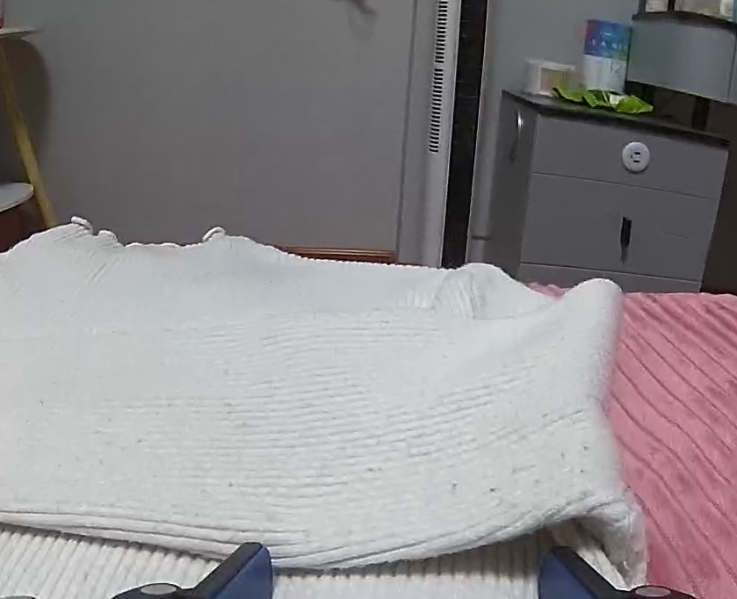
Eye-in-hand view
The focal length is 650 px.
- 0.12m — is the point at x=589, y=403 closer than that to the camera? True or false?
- false
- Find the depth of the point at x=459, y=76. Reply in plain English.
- I'd say 1.26m.
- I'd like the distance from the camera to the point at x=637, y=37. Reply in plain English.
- Somewhere near 1.31m.
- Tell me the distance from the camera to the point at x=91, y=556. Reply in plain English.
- It's about 0.15m away.
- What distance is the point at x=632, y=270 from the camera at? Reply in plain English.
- 1.22m.
